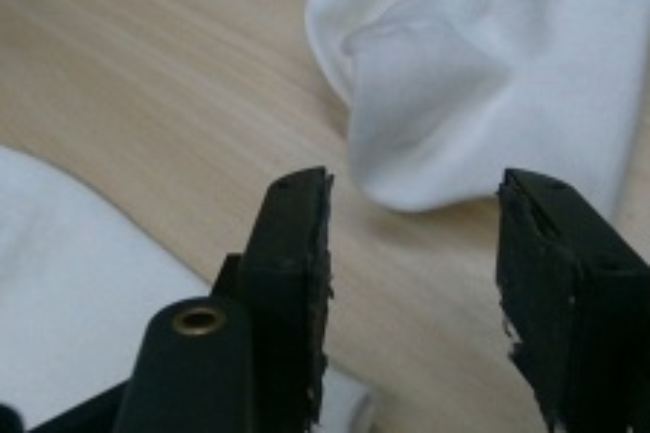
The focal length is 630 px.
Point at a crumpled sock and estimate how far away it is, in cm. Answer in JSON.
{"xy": [486, 79], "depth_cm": 17.0}
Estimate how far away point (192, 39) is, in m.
0.209
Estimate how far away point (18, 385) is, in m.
0.157
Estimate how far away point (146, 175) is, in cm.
18.4
